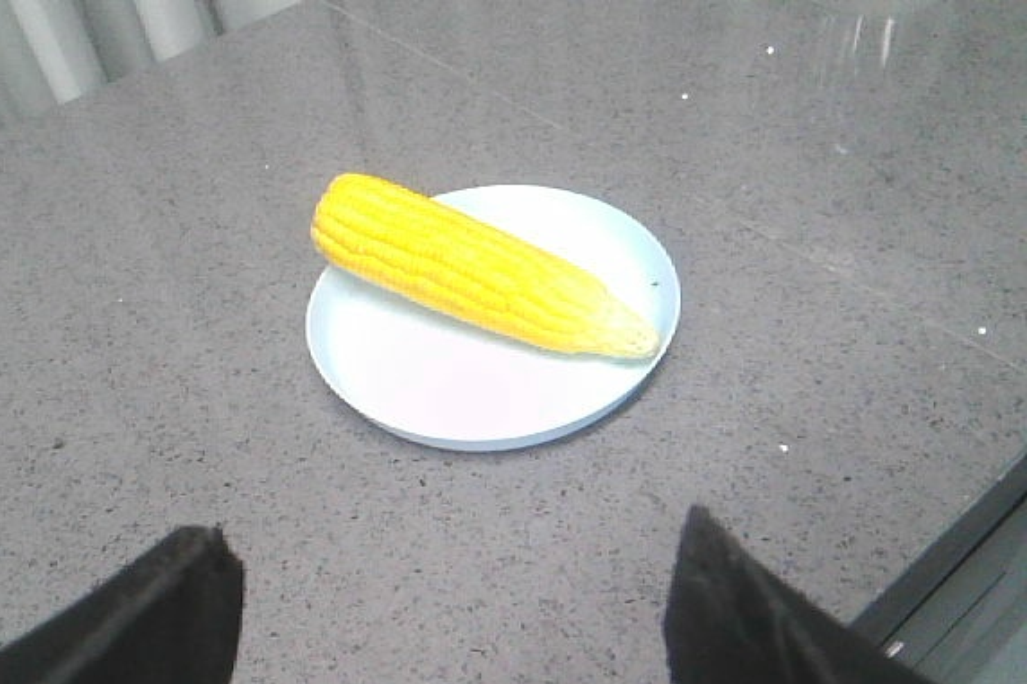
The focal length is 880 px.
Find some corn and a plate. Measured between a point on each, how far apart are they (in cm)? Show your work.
Corn: at (383, 232), depth ≈ 42.4 cm
Plate: at (446, 385), depth ≈ 41.8 cm
Gap in the image plane ≈ 8.0 cm
Depth gap = 42.4 - 41.8 = 0.6 cm
Total distance = sqrt(gap in the image plane^2 + depth gap^2) = sqrt(8.0^2 + 0.6^2) = 8.0 cm
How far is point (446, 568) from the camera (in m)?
0.358
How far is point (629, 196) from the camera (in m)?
0.510
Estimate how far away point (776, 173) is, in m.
0.506
